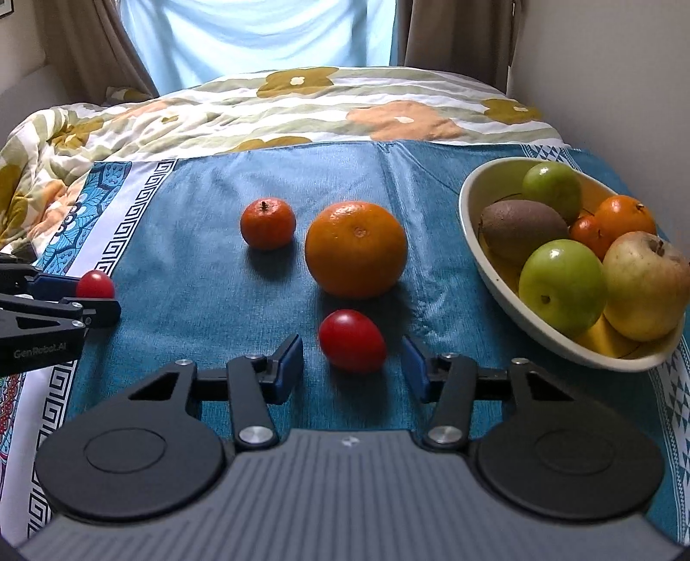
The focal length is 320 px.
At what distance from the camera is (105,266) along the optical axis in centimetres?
20.9

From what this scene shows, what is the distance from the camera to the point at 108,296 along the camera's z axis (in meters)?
0.17

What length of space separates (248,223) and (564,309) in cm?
19.3

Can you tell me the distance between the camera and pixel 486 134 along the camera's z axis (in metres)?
0.73

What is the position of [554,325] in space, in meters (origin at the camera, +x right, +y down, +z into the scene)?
(0.106, 0.030, 0.139)

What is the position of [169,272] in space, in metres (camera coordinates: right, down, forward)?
(-0.128, 0.005, 0.205)

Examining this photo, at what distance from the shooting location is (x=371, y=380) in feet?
0.51

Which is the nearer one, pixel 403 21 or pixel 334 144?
pixel 334 144

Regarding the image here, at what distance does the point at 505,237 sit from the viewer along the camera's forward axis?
7.17 inches

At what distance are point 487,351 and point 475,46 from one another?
1465 mm

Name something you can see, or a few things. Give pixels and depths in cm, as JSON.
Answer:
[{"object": "mandarin", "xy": [268, 223], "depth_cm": 20.2}, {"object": "bed", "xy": [301, 99], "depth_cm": 86.4}, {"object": "blue cloth", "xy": [215, 241], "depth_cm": 22.5}, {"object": "fruit bowl", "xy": [474, 241], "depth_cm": 17.2}]

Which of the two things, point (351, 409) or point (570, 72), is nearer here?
point (351, 409)

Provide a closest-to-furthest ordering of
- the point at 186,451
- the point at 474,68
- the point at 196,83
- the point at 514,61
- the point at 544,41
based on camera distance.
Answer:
1. the point at 186,451
2. the point at 544,41
3. the point at 514,61
4. the point at 474,68
5. the point at 196,83

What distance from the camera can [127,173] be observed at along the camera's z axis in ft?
0.97

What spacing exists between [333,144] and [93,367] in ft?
0.95

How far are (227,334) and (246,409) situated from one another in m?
0.12

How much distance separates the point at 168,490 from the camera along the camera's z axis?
0.04m

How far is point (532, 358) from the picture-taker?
0.15 m
